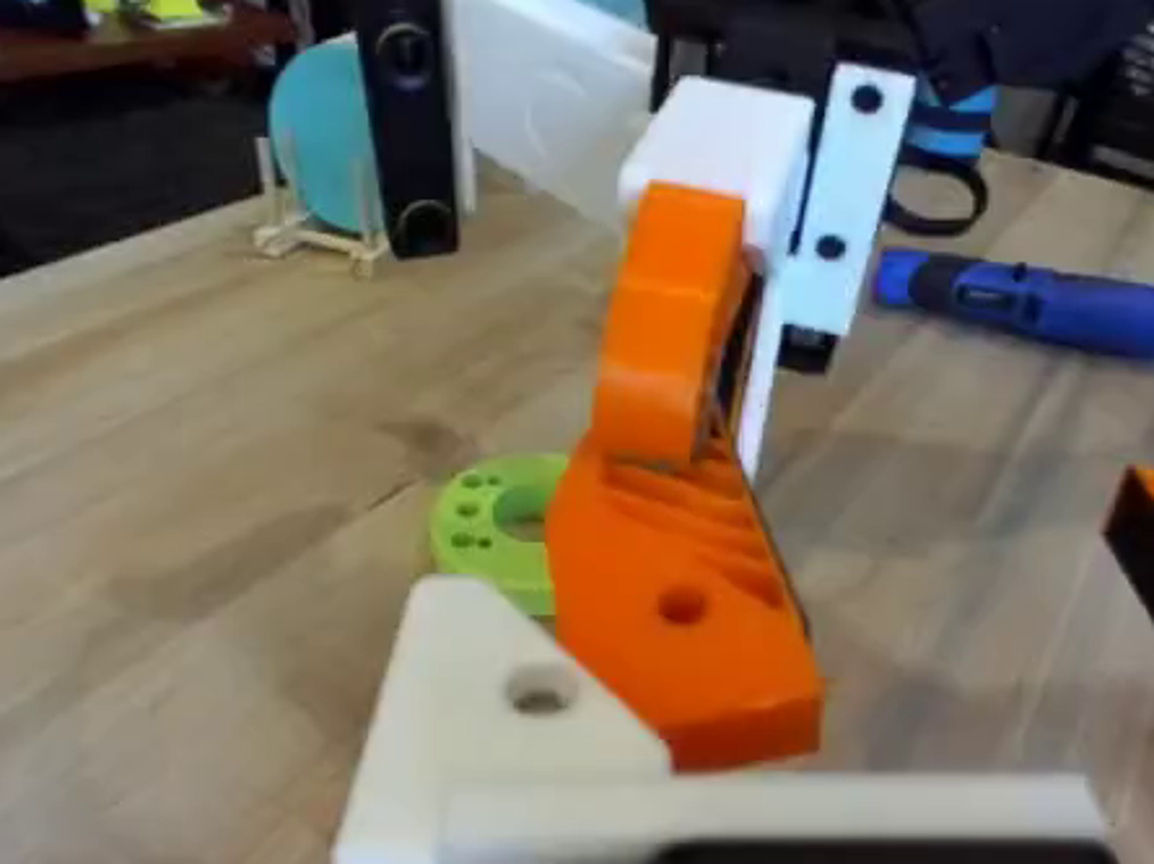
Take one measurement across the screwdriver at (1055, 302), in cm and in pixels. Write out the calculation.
Physical size ~ 4.3 cm
Edge pixels: (1049, 342), (1061, 273)
Size in pixels = sqrt((1061 - 1049)**2 + (342 - 273)**2) = 70 px
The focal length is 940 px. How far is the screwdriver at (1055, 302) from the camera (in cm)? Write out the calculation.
Depth = focal length * physical size / size in pixels = 940 * 4.3 / 70 = 57.7 cm
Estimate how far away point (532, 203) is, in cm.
71.6
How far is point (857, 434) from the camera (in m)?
0.506
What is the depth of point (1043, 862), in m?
0.083
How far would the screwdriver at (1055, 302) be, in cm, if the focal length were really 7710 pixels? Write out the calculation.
Depth = focal length * physical size / size in pixels = 7710 * 4.3 / 70 = 473.6 cm
